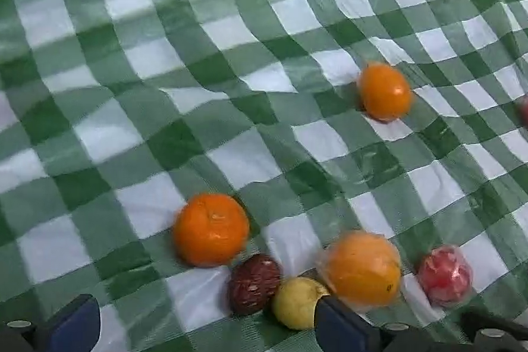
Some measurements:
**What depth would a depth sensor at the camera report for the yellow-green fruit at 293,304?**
0.203m

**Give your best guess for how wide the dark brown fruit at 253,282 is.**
0.031m

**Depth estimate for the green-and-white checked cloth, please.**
0.275m

